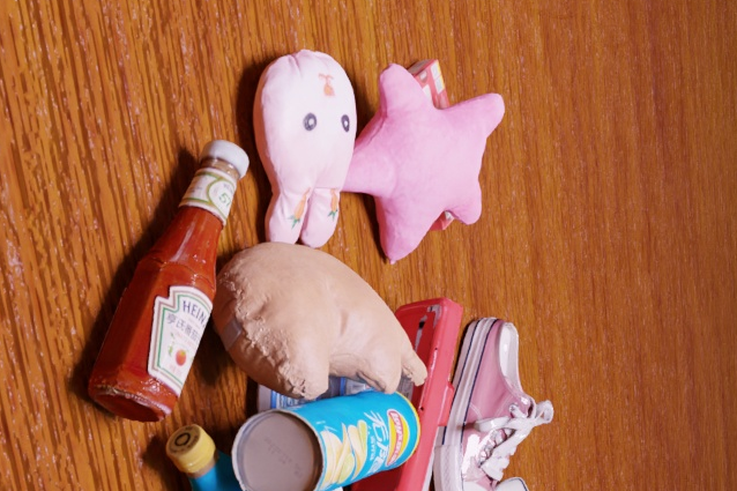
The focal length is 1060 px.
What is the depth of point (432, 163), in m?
0.929
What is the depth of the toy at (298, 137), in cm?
85.3
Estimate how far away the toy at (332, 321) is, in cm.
83.6
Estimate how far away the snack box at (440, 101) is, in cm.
105.2
